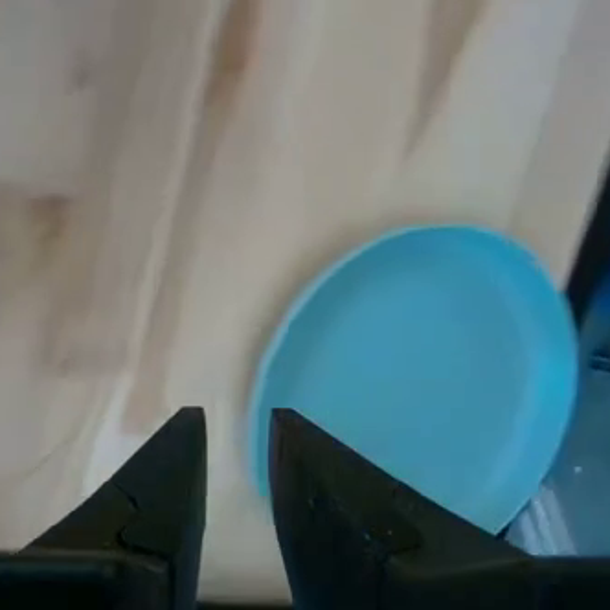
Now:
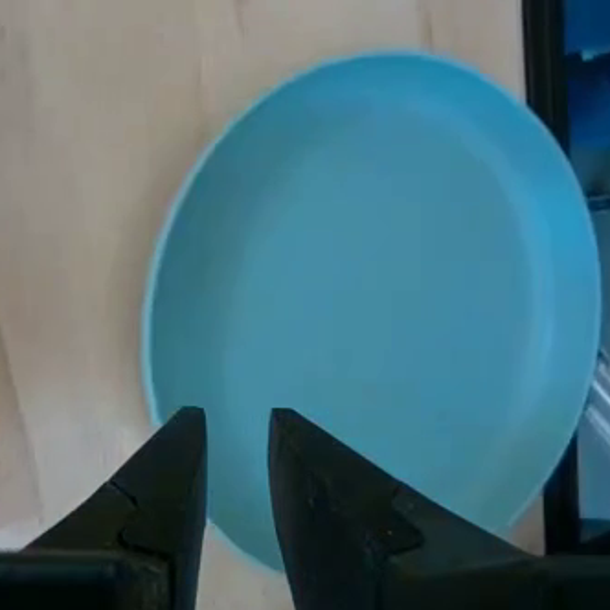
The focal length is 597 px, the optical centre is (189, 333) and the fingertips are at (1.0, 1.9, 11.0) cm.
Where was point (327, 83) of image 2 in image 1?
[437, 237]
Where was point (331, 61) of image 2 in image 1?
[443, 225]
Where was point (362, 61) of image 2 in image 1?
[462, 232]
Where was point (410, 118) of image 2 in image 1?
[479, 274]
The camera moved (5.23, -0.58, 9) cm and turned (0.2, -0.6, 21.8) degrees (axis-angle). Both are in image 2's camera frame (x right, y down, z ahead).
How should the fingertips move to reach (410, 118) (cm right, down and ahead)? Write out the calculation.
In image 1: (479, 274)
Lens distortion: small
Corrected for the turn = (479, 274) rotated by (-0.2, 0.6, -21.8) degrees = (444, 171)
Disparity in y = 171 − 118 = 53 px
Pixels from centre = 171 − 333 = -162 px
Depth = (focal length × move down − pixels from centre × move ahead) / disparity = (597 × (-0.58) − (-162) × 9) / 53 = (-346.26 − (-1458)) / 53 = 1111.74 / 53 = 21.0 cm
Right of the camera = (x − centre x) × depth / focal length = (410 − 189) × 21.0 / 597 = 7.8 cm
Down from the camera = (y − centre y) × depth / focal length = (118 − 333) × 21.0 / 597 = -7.6 cm
Offset = (right, down, depth) − fingertips = (7.8, -7.6, 21.0) − (1.0, 1.9, 11.0) = (6.8, -9.5, 10.0) cm
Between the fingers? no
